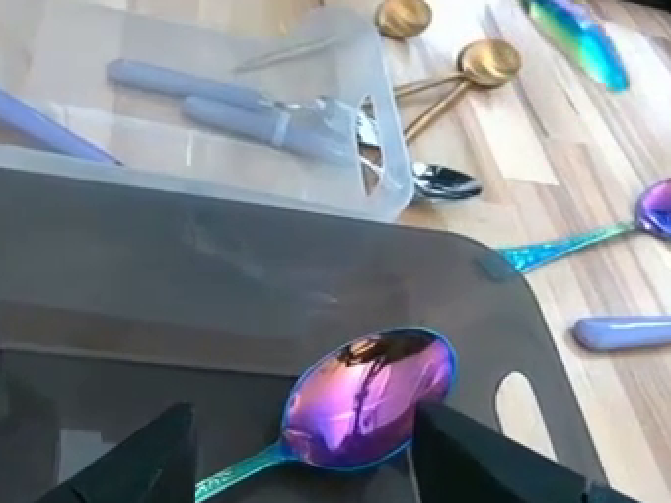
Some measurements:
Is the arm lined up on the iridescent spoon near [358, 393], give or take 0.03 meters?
No.
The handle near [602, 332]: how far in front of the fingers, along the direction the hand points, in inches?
7.6 inches.
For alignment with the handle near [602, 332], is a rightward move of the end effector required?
Yes.
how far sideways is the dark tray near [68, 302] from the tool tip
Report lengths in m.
0.074 meters to the left.
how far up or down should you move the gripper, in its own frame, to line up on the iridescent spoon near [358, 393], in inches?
1.6 inches down.
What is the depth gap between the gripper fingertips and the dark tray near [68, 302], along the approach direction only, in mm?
111 millimeters.
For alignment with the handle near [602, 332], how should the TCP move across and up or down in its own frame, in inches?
6.3 inches to the right, then 2.4 inches down.
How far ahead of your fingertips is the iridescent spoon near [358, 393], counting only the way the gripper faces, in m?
0.090 meters.
